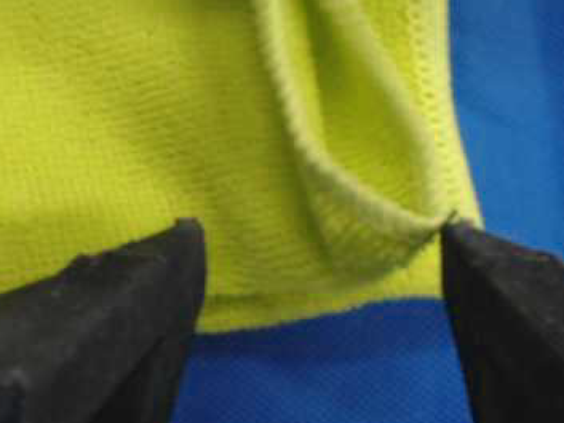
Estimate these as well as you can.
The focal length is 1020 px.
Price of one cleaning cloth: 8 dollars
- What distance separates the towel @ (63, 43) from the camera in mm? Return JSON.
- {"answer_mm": 161}
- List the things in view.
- Yellow-green cloth, blue surface, two dark gripper fingers
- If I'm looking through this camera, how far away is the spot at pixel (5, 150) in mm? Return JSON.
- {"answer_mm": 156}
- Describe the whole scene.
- A textured yellow-green cloth fills much of the view, with part of it folded or bunched up toward the right. It lies on a blue surface that shows along the right and bottom. Two dark gripper fingers reach in from the lower left and lower right.
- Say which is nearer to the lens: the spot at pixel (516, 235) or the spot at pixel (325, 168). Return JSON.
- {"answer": "spot at pixel (325, 168)"}
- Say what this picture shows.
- A close-up shows a yellow-green knit cloth with a folded-over part on a blue surface, with two dark gripper fingers at the lower edges.
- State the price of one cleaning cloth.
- One cleaning cloth costs 8 dollars.
